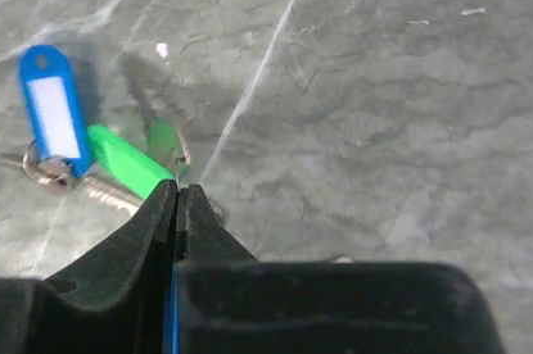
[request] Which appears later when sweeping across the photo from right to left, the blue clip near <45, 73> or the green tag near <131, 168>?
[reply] the blue clip
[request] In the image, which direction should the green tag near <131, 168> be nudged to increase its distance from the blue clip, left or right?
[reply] right
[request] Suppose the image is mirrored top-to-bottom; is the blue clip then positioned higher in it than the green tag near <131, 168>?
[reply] no
